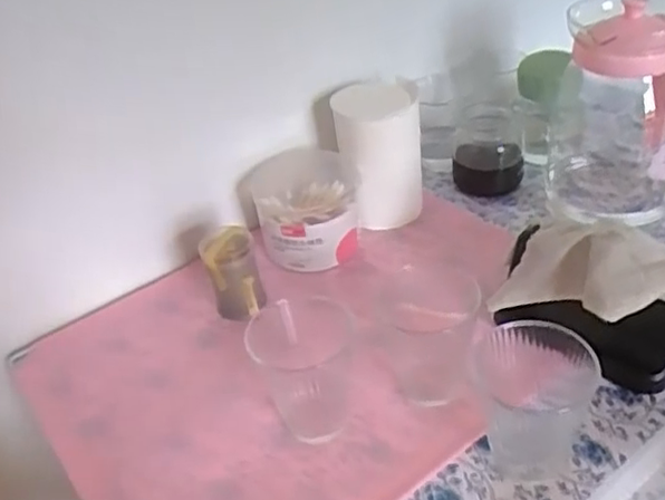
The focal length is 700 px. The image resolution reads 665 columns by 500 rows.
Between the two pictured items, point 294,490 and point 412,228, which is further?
point 412,228

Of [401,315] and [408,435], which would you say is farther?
[401,315]

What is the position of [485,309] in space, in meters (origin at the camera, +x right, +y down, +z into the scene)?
(0.124, 0.048, 0.563)

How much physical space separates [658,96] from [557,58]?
134mm

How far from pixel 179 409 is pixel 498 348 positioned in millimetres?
251

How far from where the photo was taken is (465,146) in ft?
2.47

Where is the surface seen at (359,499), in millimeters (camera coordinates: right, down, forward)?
(18, 166, 465)

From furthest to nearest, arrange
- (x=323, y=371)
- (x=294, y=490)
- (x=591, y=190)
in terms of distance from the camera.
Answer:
1. (x=591, y=190)
2. (x=323, y=371)
3. (x=294, y=490)

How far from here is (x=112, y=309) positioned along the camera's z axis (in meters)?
0.64

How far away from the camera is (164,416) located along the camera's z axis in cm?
54.1

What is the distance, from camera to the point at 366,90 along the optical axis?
0.64 metres

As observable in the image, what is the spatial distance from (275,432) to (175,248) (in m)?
0.22

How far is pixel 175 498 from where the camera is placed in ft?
1.57

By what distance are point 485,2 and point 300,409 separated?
59.6 centimetres

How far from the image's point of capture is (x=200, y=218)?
65.6 cm

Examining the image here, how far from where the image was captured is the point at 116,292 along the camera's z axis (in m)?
0.66

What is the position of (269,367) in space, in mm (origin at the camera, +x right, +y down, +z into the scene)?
(-50, 94, 557)

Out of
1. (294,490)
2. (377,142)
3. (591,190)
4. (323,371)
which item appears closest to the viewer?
(294,490)

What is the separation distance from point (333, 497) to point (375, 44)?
21.95 inches

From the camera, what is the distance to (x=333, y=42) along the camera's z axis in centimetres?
72.6

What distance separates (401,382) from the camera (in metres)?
0.54

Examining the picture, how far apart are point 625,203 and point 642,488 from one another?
31.2cm
